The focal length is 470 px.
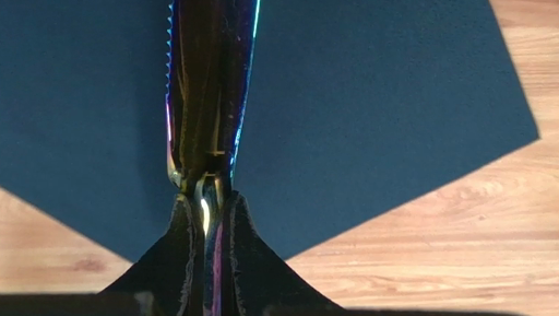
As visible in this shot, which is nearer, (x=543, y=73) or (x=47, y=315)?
(x=47, y=315)

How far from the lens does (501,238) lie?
0.948 ft

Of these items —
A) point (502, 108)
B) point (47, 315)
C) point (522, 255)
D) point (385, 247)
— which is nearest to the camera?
point (47, 315)

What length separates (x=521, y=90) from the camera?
0.206 meters

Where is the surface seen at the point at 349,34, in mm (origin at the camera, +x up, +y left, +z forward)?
(44, -25, 172)

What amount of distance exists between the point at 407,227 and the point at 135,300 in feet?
0.811

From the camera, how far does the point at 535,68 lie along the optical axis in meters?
0.200

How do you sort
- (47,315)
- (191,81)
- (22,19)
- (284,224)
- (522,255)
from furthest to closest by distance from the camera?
(522,255) → (284,224) → (22,19) → (191,81) → (47,315)

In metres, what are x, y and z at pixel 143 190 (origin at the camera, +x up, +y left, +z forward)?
(-0.015, 0.063, 0.210)

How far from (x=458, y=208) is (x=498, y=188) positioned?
2.1 centimetres

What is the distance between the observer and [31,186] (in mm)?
197

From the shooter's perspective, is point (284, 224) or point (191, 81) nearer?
point (191, 81)

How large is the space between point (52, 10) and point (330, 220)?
16.5 centimetres

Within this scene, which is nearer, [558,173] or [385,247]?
[558,173]

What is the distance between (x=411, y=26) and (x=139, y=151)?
0.116 meters

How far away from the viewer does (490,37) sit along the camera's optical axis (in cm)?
18.4

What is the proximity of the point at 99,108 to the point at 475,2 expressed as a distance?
0.464ft

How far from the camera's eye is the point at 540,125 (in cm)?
22.5

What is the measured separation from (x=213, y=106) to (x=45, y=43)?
0.240ft

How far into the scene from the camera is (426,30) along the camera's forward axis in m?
0.177

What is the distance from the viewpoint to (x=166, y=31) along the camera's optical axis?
15.7 cm

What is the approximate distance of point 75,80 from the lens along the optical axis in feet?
0.538

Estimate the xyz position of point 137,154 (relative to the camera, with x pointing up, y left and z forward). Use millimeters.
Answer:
(1, 61, 194)
